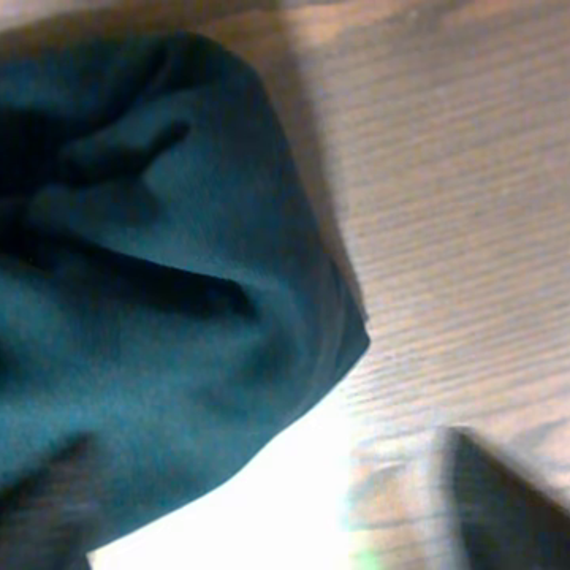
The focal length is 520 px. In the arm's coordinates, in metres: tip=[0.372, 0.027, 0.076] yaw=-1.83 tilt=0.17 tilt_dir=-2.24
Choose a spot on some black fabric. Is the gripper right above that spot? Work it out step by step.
Black fabric: pixel (53, 276)
Spot straight below the gripper: (245, 360)
Offset right in the image ≈ -0.040 m
Offset up in the image ≈ 0.026 m
Image right, in the arm's axes = (cos(yaw), sin(yaw)) = (cos(-1.83), sin(-1.83)) = (-0.256, -0.967)
Image up, in the arm's axes = (-sin(yaw), cos(yaw)) = (0.967, -0.256)
Move = offset right × image right + offset up × image up = -0.040 × (-0.256, -0.967) + 0.026 × (0.967, -0.256) = (0.035, 0.032) m
Goal = tip + move = (0.372, 0.027) + (0.035, 0.032) = (0.407, 0.059) m
Length of the move = √(0.035² + 0.032²) = 0.047 m
Lined up (within 0.02 m)? 0.047 ≥ 0.02, so no
